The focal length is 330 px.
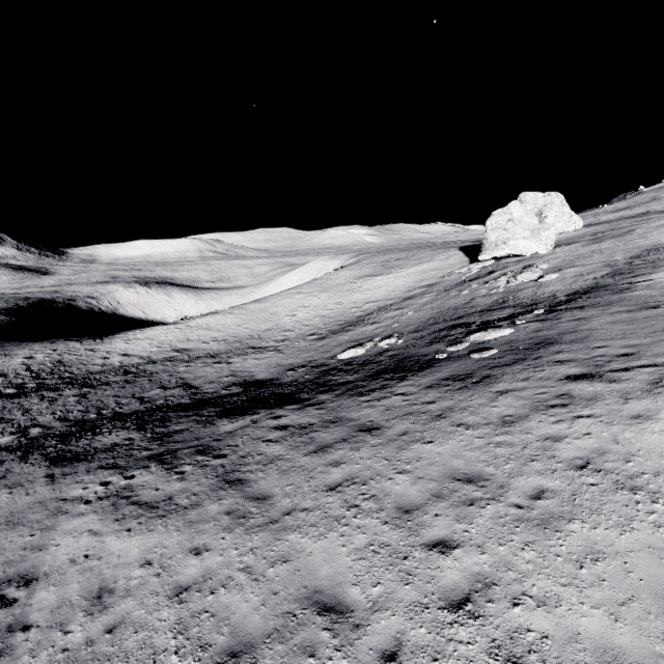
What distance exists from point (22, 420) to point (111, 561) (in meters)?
20.0

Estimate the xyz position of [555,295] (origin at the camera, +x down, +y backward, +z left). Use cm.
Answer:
(-226, -2038, -1372)

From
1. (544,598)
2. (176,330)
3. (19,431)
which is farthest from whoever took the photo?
(176,330)

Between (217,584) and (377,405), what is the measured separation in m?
7.77

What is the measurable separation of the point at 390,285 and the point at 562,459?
37.5 m

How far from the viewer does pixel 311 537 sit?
7.79 metres

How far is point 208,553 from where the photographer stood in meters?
8.19

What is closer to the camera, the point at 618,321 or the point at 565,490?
the point at 565,490

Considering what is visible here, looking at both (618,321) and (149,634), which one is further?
(618,321)

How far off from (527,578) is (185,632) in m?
6.47

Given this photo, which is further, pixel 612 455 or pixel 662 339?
pixel 662 339

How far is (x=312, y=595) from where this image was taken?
652cm

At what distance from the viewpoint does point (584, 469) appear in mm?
7336

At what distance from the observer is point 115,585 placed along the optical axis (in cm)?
801

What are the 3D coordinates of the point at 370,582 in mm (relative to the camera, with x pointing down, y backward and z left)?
(4844, -6418, -752)

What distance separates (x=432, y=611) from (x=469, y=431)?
5044mm

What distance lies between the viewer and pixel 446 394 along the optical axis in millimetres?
12172

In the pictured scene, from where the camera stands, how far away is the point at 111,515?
1087cm

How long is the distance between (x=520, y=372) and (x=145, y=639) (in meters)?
12.6

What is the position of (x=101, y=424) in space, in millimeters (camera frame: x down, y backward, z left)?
(5563, -19891, 13830)

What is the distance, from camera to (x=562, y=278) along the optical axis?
2280 centimetres

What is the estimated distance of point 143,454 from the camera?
14.8 m

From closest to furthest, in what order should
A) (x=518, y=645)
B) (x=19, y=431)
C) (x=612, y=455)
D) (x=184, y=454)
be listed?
(x=518, y=645) → (x=612, y=455) → (x=184, y=454) → (x=19, y=431)
